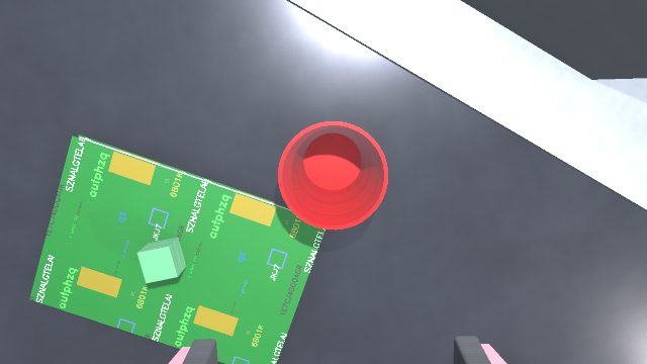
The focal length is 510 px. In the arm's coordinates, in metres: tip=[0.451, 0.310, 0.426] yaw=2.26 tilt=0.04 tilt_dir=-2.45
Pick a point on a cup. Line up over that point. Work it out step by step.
Cup: pixel (333, 175)
Where the gripper would land: (331, 158)
Offset right in the image ≈ 0.000 m
Offset up in the image ≈ -0.016 m
Image right, in the arm's axes = (cos(yaw), sin(yaw)) = (cos(2.26), sin(2.26)) = (-0.636, 0.772)
Image up, in the arm's axes = (-sin(yaw), cos(yaw)) = (-0.772, -0.636)
Move = offset right × image right + offset up × image up = 0.000 × (-0.636, 0.772) + (-0.016) × (-0.772, -0.636) = (0.012, 0.010) m
Goal = tip + move = (0.451, 0.310) + (0.012, 0.010) = (0.463, 0.320) m
Length of the move = √(0.012² + 0.010²) = 0.016 m
Lined up before the move (within 0.02 m)? 0.016 < 0.02, so yes
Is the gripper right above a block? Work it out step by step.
Block: pixel (162, 260)
Where the gripper would land: (331, 158)
Offset right in the image ≈ -0.150 m
Offset up in the image ≈ -0.083 m
Image right, in the arm's axes = (cos(yaw), sin(yaw)) = (cos(2.26), sin(2.26)) = (-0.636, 0.772)
Image up, in the arm's axes = (-sin(yaw), cos(yaw)) = (-0.772, -0.636)
Move = offset right × image right + offset up × image up = -0.150 × (-0.636, 0.772) + (-0.083) × (-0.772, -0.636) = (0.159, -0.063) m
Goal = tip + move = (0.451, 0.310) + (0.159, -0.063) = (0.610, 0.247) m
Length of the move = √(0.159² + (-0.063)²) = 0.171 m
Lined up (within 0.02 m)? 0.171 ≥ 0.02, so no
